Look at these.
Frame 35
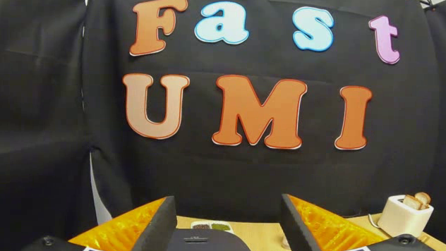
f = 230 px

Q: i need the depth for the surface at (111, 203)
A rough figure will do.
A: 42 in
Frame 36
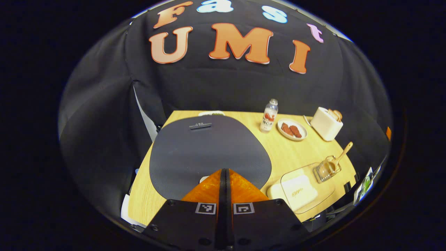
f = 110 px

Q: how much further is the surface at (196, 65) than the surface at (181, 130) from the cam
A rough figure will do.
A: 14 in
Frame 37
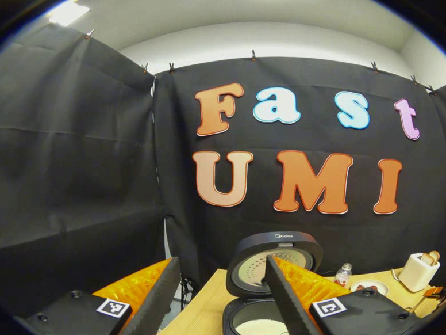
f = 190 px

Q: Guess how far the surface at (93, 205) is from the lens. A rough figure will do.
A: 24 in
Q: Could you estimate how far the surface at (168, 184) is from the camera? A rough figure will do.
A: 41 in
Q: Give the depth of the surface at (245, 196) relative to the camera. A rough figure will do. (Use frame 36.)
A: 3 in
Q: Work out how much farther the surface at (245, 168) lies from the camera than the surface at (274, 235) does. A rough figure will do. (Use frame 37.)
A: 21 in
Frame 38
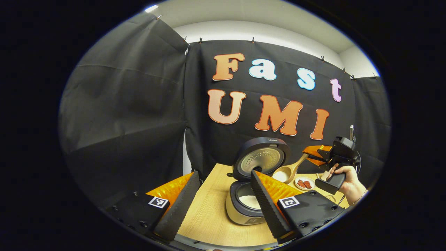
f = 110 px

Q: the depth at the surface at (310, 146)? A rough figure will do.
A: 30 in
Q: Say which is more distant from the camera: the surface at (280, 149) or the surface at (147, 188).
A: the surface at (147, 188)
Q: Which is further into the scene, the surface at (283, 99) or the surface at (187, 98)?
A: the surface at (187, 98)
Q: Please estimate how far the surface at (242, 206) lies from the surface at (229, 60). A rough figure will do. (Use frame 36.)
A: 28 in
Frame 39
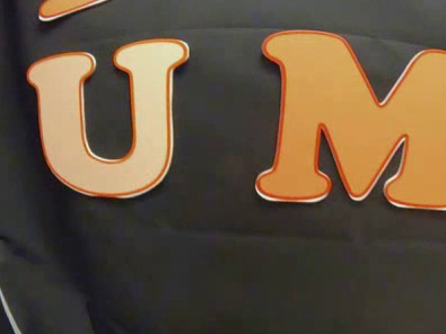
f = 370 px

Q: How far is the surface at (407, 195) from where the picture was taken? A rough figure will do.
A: 22 in
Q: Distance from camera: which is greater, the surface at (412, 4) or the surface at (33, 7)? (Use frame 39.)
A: the surface at (33, 7)
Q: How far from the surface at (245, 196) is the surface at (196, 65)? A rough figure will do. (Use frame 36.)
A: 28 in
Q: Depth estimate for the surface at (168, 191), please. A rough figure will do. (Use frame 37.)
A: 41 in
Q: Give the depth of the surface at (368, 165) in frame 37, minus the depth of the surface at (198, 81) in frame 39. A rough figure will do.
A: 5 in
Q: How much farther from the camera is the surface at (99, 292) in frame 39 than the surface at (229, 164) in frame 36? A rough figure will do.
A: 23 in
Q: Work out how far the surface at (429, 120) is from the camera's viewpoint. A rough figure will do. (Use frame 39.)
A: 21 in
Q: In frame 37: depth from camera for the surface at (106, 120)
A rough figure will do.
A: 28 in
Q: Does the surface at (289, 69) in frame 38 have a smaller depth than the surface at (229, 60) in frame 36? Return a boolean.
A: false
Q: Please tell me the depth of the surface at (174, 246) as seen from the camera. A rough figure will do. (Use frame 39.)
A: 25 in
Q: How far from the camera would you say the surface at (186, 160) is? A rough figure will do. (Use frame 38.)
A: 44 in
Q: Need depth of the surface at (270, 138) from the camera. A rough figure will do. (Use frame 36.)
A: 21 in
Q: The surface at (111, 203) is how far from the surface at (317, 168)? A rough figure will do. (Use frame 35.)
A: 42 in
